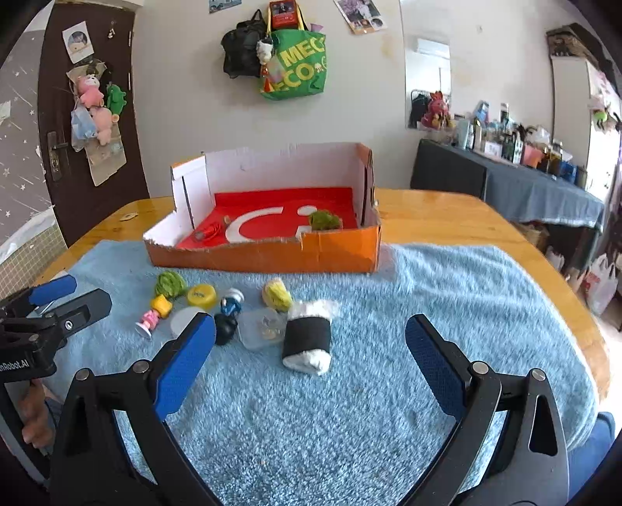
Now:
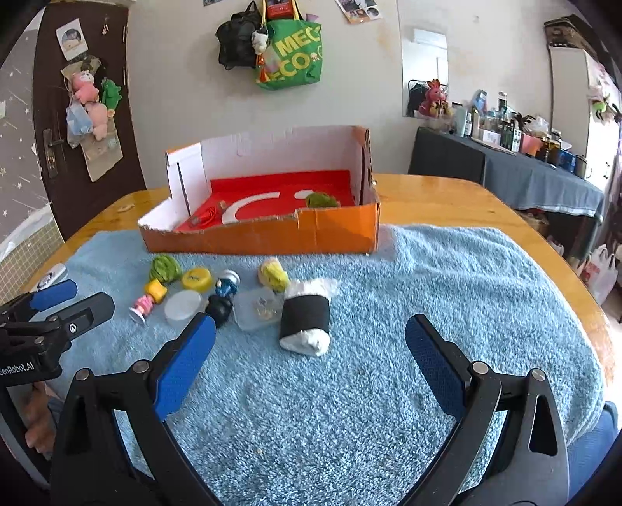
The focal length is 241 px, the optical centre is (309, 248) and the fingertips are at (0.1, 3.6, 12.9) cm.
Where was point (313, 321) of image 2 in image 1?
[315, 340]
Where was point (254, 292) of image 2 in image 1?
[258, 311]
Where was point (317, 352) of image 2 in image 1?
[318, 372]
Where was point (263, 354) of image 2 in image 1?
[267, 372]
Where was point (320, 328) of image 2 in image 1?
[322, 348]
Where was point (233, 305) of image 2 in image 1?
[238, 324]
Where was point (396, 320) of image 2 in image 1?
[394, 341]
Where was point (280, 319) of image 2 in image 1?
[283, 339]
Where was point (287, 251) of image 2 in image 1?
[290, 269]
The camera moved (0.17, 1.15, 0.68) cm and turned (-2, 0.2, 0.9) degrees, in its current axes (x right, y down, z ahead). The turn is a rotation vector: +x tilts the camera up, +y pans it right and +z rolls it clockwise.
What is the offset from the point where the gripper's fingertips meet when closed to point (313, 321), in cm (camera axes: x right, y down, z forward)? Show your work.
In image 1: (315, 340)
Lens distortion: too large to triangulate
Depth by eye ~ 15.1 cm
Right of the camera = (x - centre x) * depth / focal length = (313 - 309) * 15.1 / 241 = 0.3 cm
Down from the camera = (y - centre y) * depth / focal length = (321 - 248) * 15.1 / 241 = 4.6 cm
Offset = (right, down, depth) - fingertips = (0.3, 4.6, 15.1) - (0.1, 3.6, 12.9) = (0.2, 1.0, 2.2) cm
Between the fingers? no
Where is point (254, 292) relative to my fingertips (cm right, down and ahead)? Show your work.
In image 1: (258, 311)
Lens distortion: too large to triangulate
Depth by eye ~ 18.5 cm
Right of the camera = (x - centre x) * depth / focal length = (254 - 309) * 18.5 / 241 = -4.2 cm
Down from the camera = (y - centre y) * depth / focal length = (292 - 248) * 18.5 / 241 = 3.4 cm
Offset = (right, down, depth) - fingertips = (-4.2, 3.4, 18.5) - (0.1, 3.6, 12.9) = (-4.3, -0.2, 5.6) cm
Between the fingers? no
